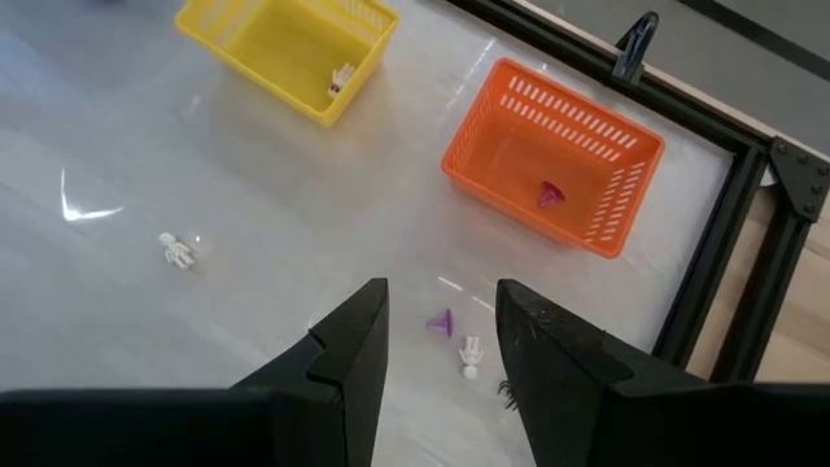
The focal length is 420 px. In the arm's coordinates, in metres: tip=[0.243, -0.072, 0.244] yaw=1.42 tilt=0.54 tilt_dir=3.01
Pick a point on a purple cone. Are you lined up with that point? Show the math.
Purple cone: pixel (444, 319)
Spot straight below the gripper: (427, 307)
Offset right in the picture ≈ 0.015 m
Offset up in the picture ≈ -0.011 m
Picture right, in the arm's axes = (cos(yaw), sin(yaw)) = (cos(1.42), sin(1.42)) = (0.150, 0.989)
Picture up, in the arm's axes = (-sin(yaw), cos(yaw)) = (-0.989, 0.150)
Move = offset right · picture right + offset up · picture up = 0.015 · (0.150, 0.989) + (-0.011) · (-0.989, 0.150) = (0.013, 0.013) m
Goal = tip + move = (0.243, -0.072) + (0.013, 0.013) = (0.256, -0.059) m
Length of the move = √(0.013² + 0.013²) = 0.018 m
Lined up (within 0.02 m)? 0.018 < 0.02, so yes
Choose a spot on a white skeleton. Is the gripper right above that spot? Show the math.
White skeleton: pixel (470, 353)
Spot straight below the gripper: (427, 307)
Offset right in the picture ≈ 0.036 m
Offset up in the picture ≈ -0.038 m
Picture right, in the arm's axes = (cos(yaw), sin(yaw)) = (cos(1.42), sin(1.42)) = (0.150, 0.989)
Picture up, in the arm's axes = (-sin(yaw), cos(yaw)) = (-0.989, 0.150)
Move = offset right · picture right + offset up · picture up = 0.036 · (0.150, 0.989) + (-0.038) · (-0.989, 0.150) = (0.043, 0.030) m
Goal = tip + move = (0.243, -0.072) + (0.043, 0.030) = (0.286, -0.042) m
Length of the move = √(0.043² + 0.030²) = 0.052 m
Lined up (within 0.02 m)? 0.052 ≥ 0.02, so no
